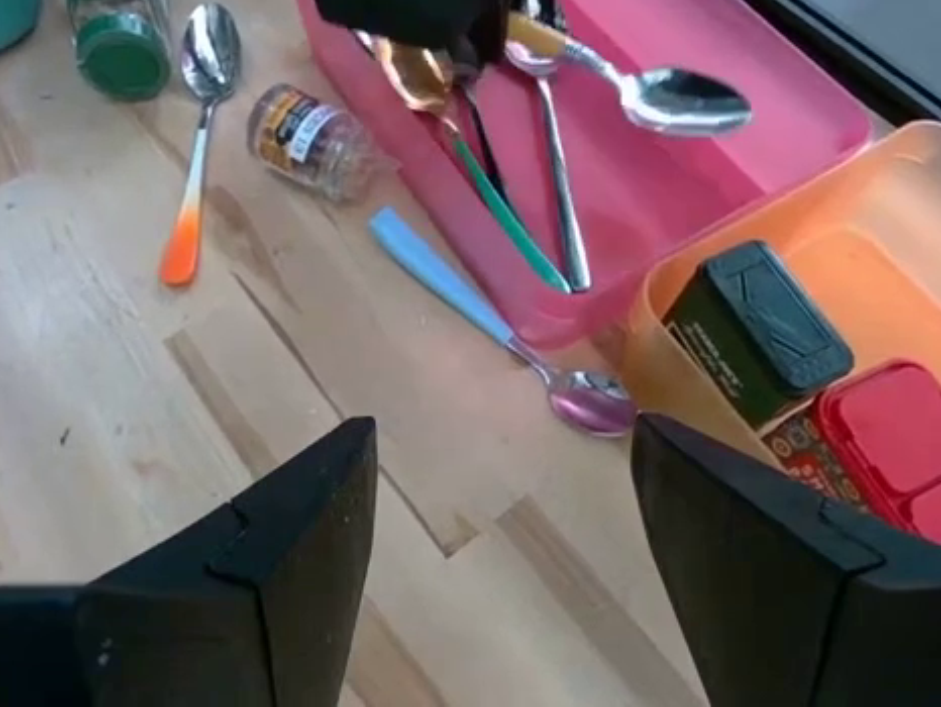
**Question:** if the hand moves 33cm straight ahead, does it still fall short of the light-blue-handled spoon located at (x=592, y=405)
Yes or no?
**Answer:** No

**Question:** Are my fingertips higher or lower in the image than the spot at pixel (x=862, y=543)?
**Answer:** The fingertips are higher in the image.

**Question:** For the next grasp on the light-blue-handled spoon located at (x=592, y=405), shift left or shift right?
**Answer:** For the light-blue-handled spoon located at (x=592, y=405), it's right.

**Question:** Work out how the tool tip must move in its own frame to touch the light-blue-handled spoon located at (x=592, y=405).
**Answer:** Move 0.047m to the right, 0.070m down and 0.159m forward.

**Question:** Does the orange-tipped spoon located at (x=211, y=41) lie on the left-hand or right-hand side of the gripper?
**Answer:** Hmm, left.

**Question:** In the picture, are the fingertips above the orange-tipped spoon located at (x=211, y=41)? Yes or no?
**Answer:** No.

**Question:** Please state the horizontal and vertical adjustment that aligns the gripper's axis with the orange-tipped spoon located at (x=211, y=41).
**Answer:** The alignment correction needed for the orange-tipped spoon located at (x=211, y=41) in the gripper's own frame is 0.145m to the left and 0.082m up.

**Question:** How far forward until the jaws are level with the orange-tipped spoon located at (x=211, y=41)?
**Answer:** 0.294m in the pointing direction.

